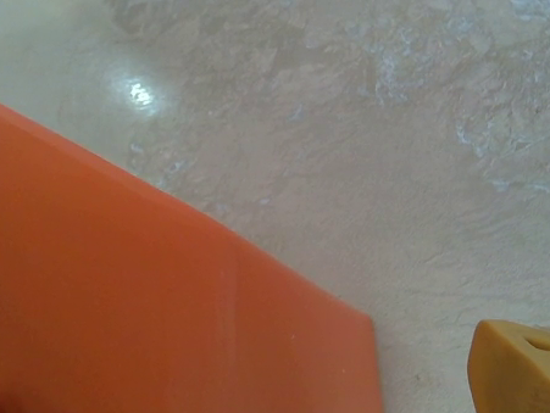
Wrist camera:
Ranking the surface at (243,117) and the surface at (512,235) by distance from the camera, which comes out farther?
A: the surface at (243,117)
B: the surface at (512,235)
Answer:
A: the surface at (243,117)
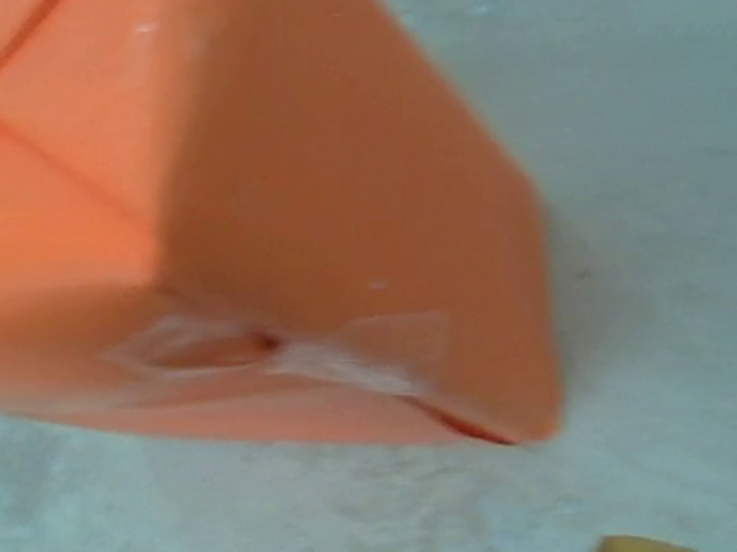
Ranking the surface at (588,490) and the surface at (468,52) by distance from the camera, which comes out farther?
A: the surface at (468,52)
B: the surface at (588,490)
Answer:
A: the surface at (468,52)
